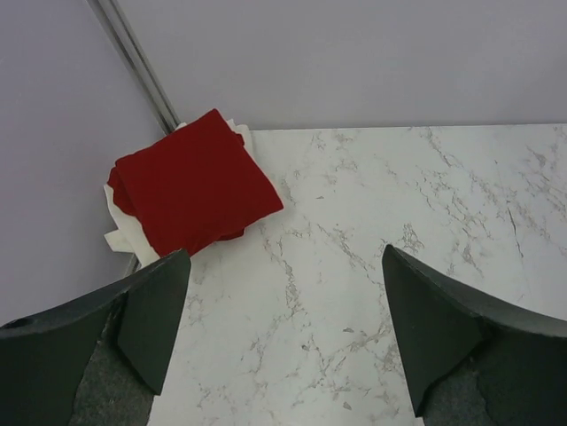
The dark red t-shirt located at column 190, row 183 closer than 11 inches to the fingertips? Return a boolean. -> False
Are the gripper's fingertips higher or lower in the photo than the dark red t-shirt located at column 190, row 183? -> Lower
